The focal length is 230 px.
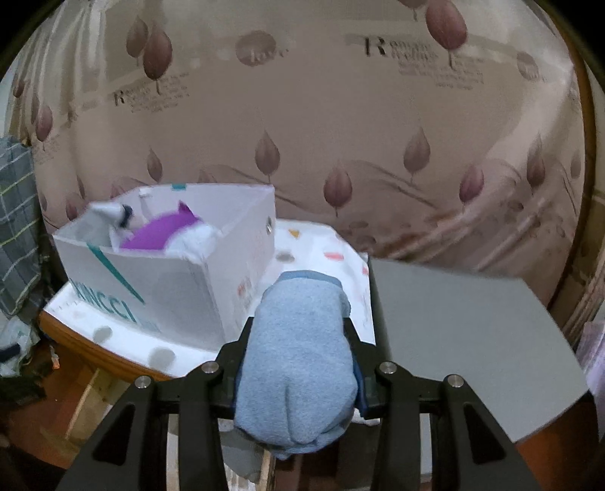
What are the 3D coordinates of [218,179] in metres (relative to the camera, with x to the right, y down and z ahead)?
(-0.182, -0.183, 0.482)

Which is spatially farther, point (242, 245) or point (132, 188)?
point (132, 188)

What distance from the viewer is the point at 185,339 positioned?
0.218 metres

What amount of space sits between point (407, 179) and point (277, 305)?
41.4cm

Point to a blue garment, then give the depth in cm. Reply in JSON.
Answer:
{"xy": [299, 363], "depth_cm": 8.0}

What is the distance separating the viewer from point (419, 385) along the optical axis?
0.070m

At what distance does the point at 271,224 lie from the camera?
1.189ft

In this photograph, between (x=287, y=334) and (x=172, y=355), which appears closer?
(x=287, y=334)

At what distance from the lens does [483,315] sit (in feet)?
1.037

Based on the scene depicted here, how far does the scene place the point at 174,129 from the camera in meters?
0.405

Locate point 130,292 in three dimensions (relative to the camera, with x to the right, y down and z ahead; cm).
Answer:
(-17.3, 3.2, 19.3)

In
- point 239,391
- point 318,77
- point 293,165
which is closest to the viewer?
point 239,391

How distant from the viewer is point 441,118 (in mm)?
306

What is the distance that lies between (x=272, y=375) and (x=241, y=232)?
183 millimetres

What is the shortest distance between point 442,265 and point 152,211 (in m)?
0.655

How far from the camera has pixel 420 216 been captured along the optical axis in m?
0.446

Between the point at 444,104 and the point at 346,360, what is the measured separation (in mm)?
453

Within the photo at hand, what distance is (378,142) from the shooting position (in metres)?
0.371
